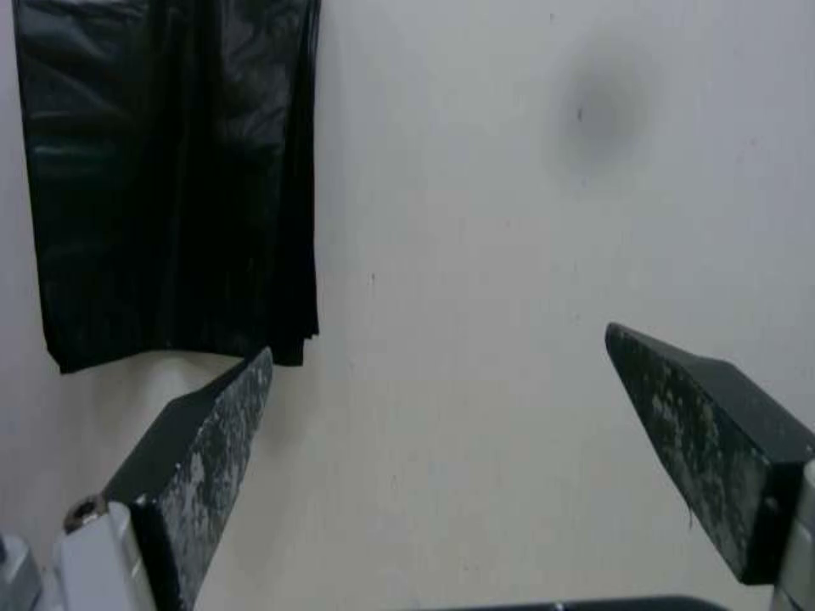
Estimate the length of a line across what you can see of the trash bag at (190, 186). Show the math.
Real span ≈ 24.5 cm
Edges: (30, 186), (313, 186)
Span in pixels = 313 - 30 = 283 px
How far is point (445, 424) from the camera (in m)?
0.46
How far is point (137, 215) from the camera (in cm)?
41.1
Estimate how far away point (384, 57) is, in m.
0.43
